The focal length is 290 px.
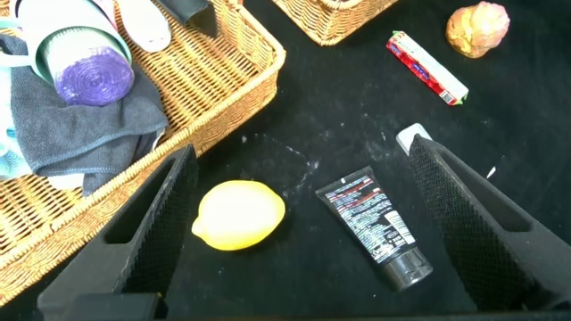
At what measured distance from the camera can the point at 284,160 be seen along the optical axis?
34.1 cm

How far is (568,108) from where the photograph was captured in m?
0.428

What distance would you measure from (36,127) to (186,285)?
18.9 cm

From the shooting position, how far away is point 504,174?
0.374 m

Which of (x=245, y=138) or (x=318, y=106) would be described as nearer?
(x=245, y=138)

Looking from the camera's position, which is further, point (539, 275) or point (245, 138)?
point (245, 138)

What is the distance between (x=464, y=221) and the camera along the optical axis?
90 mm

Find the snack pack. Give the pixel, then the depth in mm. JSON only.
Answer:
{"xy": [426, 68], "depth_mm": 394}

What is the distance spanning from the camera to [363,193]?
1.061 ft

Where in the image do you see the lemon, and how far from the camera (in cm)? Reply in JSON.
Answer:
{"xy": [238, 214], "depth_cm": 25.9}

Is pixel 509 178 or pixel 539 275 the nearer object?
pixel 539 275

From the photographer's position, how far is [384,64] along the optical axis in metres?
0.412

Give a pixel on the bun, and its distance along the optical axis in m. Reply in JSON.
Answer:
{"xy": [477, 28], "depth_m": 0.399}

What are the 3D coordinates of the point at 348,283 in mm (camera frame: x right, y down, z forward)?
(72, 131, 301)

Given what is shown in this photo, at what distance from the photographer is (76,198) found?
0.290m

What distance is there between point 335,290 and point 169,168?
0.254 m

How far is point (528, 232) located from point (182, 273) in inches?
11.04

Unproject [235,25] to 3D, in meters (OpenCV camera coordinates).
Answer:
(-0.053, -0.160, 0.343)

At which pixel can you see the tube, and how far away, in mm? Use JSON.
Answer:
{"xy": [375, 225], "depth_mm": 296}

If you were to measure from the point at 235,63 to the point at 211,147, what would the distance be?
117 millimetres

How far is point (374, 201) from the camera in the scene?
1.035 ft
